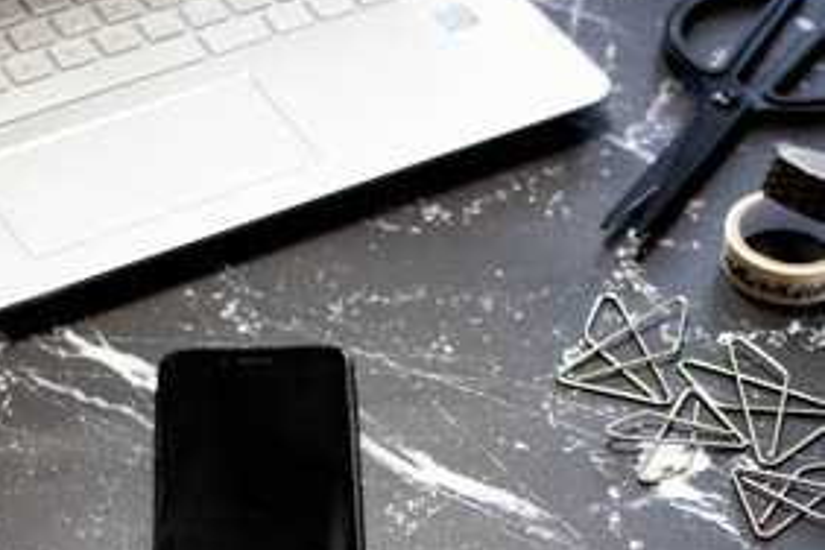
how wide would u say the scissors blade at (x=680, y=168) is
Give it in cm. Approx. 1.8 cm.
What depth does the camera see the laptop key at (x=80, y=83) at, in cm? Approx. 88.0 cm.
